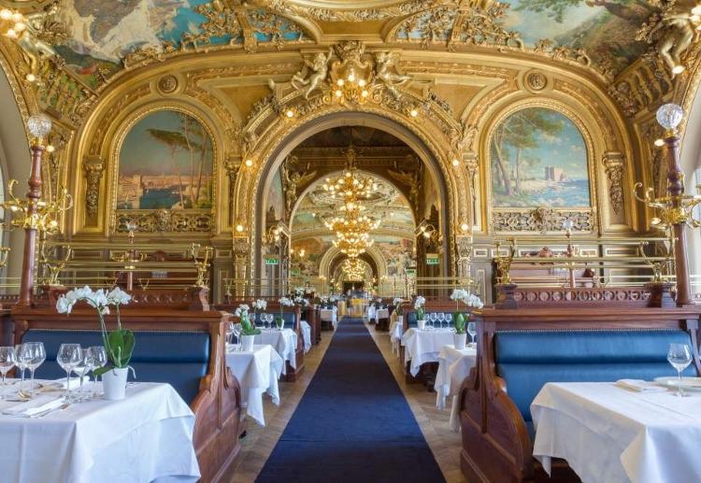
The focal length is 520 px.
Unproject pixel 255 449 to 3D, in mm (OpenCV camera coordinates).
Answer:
(-863, 1897, 4723)

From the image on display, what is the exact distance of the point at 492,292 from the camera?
1298cm

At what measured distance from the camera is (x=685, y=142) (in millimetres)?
11672

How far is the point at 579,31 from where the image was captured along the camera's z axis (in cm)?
1218

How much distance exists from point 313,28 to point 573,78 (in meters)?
6.86

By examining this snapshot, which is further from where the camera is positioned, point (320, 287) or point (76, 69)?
point (320, 287)

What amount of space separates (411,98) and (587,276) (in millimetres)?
6233

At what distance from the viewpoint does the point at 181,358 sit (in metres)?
3.77

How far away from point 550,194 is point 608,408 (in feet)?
39.8

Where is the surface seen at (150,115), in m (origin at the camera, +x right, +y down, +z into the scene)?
(-5.33, -3.35, 13.79)

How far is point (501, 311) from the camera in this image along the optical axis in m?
3.59

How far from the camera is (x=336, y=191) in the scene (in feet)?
72.4

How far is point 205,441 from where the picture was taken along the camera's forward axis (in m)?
3.48

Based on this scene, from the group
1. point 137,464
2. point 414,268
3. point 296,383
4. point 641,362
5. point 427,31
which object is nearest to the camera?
point 137,464

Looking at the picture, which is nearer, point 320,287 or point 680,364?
point 680,364

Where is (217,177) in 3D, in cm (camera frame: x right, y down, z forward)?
(-349, -166, 1359)

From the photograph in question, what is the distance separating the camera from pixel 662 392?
2613 millimetres

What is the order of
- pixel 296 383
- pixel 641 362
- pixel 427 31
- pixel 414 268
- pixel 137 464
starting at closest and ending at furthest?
1. pixel 137 464
2. pixel 641 362
3. pixel 296 383
4. pixel 427 31
5. pixel 414 268

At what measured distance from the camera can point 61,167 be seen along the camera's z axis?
42.2 feet

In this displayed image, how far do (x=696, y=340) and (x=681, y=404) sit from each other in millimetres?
1557

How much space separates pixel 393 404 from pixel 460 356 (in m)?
2.20

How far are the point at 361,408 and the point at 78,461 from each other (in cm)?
471

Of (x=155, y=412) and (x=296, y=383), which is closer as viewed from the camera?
(x=155, y=412)
